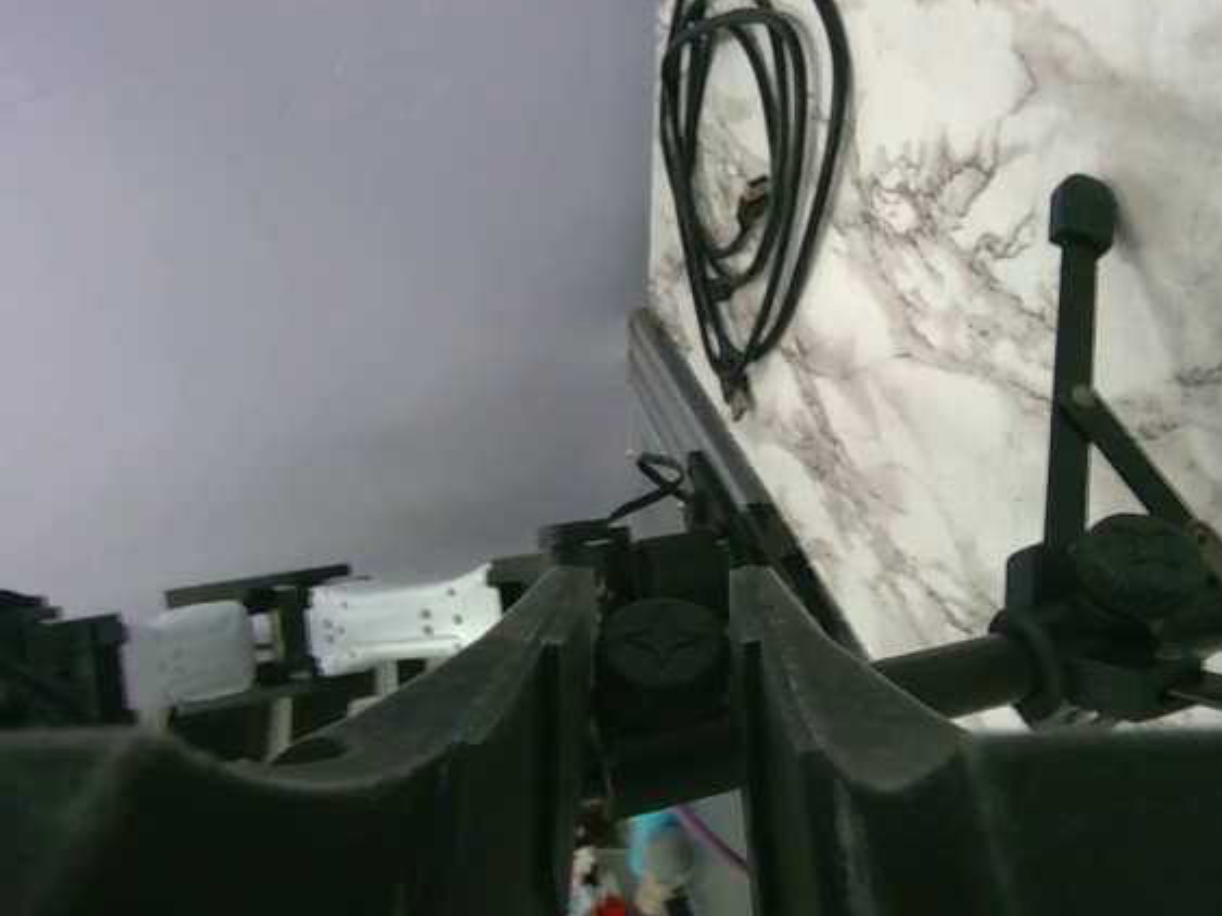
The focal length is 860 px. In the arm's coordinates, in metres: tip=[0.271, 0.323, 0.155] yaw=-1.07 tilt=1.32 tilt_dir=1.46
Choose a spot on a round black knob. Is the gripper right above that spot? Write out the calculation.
Round black knob: pixel (1140, 565)
Where the gripper would land: (1179, 512)
Offset right in the picture ≈ 0.018 m (measured in the arm's xy plane; from this camera angle, the point appears left of the landing spot)
Offset up in the picture ≈ -0.001 m
Picture right, in the arm's axes = (cos(yaw), sin(yaw)) = (cos(-1.07), sin(-1.07)) = (0.480, -0.877)
Picture up, in the arm's axes = (-sin(yaw), cos(yaw)) = (0.877, 0.480)
Move = offset right × picture right + offset up × picture up = 0.018 × (0.480, -0.877) + (-0.001) × (0.877, 0.480) = (0.008, -0.016) m
New position = tip + move = (0.271, 0.323) + (0.008, -0.016) = (0.279, 0.307) m
Length of the move = √(0.008² + (-0.016)²) = 0.018 m
Lined up (within 0.02 m)? 0.018 < 0.02, so yes
